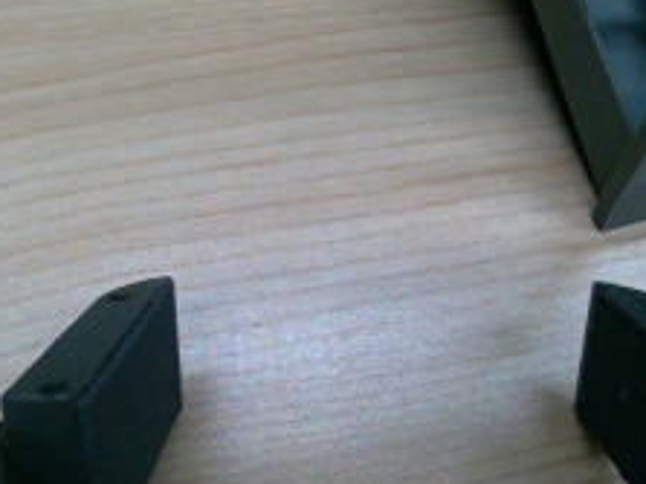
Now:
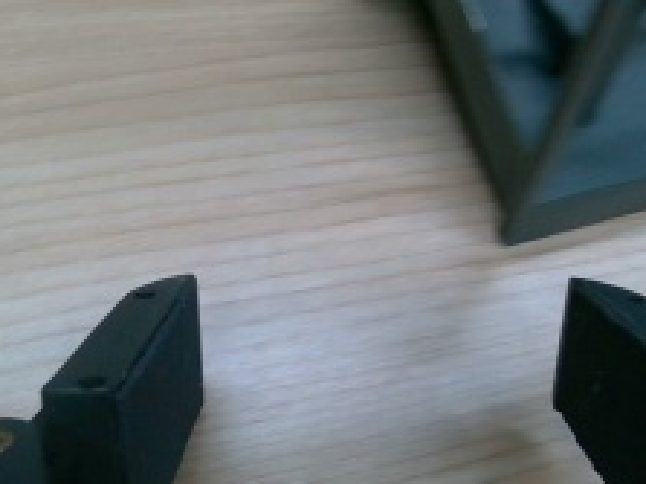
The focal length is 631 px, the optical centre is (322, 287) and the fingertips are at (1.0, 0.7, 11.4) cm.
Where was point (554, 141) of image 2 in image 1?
out of view
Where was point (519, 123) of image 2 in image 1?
[622, 97]
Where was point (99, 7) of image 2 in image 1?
out of view
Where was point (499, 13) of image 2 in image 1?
out of view
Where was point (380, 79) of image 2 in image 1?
[464, 54]
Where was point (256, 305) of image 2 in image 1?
[338, 292]
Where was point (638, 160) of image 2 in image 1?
out of view
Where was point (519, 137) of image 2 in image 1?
[622, 112]
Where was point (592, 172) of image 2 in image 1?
out of view
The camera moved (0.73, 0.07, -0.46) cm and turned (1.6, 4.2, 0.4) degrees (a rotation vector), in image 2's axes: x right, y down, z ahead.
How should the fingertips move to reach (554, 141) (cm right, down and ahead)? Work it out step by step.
In image 1: out of view, so can't triangulate
Estimated depth: about 11.0 cm
Right of the camera = (x - centre x) * depth / focal length = (554 - 322) * 11.0 / 631 = 4.0 cm
Down from the camera = (y - centre y) * depth / focal length = (141 - 287) * 11.0 / 631 = -2.5 cm
Offset = (right, down, depth) - fingertips = (4.0, -2.5, 11.0) - (1.0, 0.7, 11.4) = (3.0, -3.2, -0.4) cm
Would closing now pinch that exact spot? no
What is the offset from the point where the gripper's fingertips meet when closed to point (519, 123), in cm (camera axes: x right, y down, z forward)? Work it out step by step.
In image 1: (622, 97)
Lens distortion: small
With the camera's turn undone = (622, 97) rotated by (-1.6, -4.2, -0.4) degrees = (564, 120)
Parallax in x = 564 - 519 = 45 px
Pixels from centre = 564 - 322 = 242 px
Depth = (focal length * move right - pixels from centre * move ahead) / parallax = (631 * 0.73 - 242 * (-0.46)) / 45 = (460.63 - (-111.32)) / 45 = 571.95 / 45 = 12.7 cm
Right of the camera = (x - centre x) * depth / focal length = (519 - 322) * 12.7 / 631 = 4.0 cm
Down from the camera = (y - centre y) * depth / focal length = (123 - 287) * 12.7 / 631 = -3.3 cm
Offset = (right, down, depth) - fingertips = (4.0, -3.3, 12.7) - (1.0, 0.7, 11.4) = (3.0, -4.0, 1.3) cm
Would closing now pinch that exact spot? no
